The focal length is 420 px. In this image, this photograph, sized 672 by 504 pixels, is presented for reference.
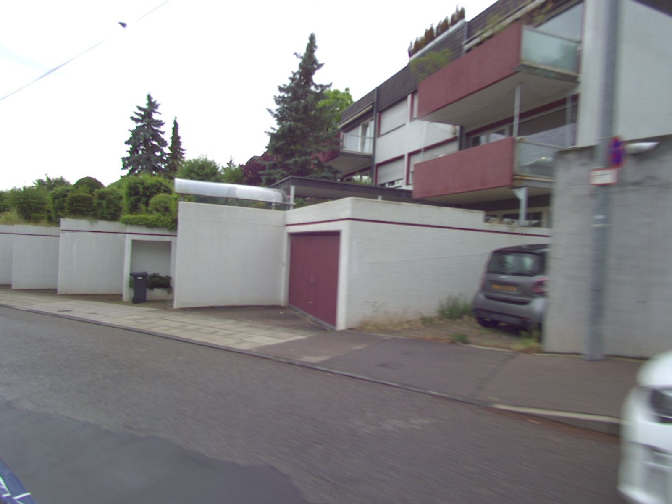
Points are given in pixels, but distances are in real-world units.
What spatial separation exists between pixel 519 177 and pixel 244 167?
24240 mm

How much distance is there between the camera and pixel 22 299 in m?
12.6

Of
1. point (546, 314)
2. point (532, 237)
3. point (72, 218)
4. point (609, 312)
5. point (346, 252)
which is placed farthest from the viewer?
point (72, 218)

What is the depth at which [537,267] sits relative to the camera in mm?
6798

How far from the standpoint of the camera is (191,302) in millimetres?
11372

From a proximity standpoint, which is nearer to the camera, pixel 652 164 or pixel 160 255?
pixel 652 164

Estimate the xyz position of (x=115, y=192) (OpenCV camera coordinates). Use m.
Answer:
(-8.62, -2.27, 16.08)

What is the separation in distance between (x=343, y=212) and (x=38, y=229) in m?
15.4

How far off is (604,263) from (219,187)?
11.7 meters

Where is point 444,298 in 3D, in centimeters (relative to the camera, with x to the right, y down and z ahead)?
(232, 98, 908)

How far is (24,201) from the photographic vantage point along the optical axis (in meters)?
20.9

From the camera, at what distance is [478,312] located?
775 cm

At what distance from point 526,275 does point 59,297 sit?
13.7m

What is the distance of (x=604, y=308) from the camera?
537cm

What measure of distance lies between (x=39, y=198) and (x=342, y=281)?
20314 millimetres

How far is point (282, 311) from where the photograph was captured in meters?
10.9

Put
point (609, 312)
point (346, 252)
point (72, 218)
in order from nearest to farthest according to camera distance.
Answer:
1. point (609, 312)
2. point (346, 252)
3. point (72, 218)

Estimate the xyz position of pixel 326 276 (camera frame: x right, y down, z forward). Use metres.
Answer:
(-0.22, 0.54, 9.72)

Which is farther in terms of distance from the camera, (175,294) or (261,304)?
(175,294)

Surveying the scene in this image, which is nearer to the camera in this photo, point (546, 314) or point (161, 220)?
point (546, 314)

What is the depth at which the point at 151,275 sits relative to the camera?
44.1 ft

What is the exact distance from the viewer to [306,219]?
35.1ft

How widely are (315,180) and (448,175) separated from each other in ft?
12.9
